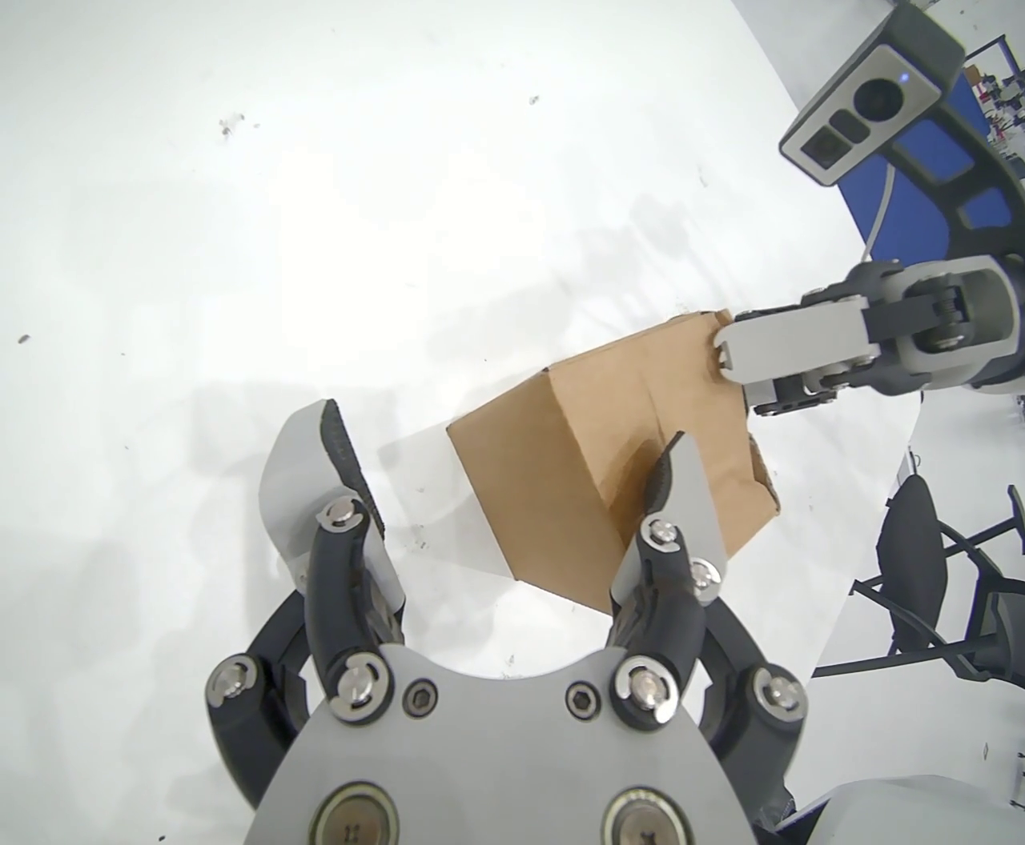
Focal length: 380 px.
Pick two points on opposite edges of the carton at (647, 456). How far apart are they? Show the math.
Actual size ≈ 10.9 cm
Opposite edges: (492, 529), (744, 412)
Size in the image = sqrt((744 - 492)^2 + (529 - 412)^2) = 278 px
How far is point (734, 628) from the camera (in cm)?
8.2
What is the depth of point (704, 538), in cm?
9.1
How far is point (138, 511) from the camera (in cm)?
12.0
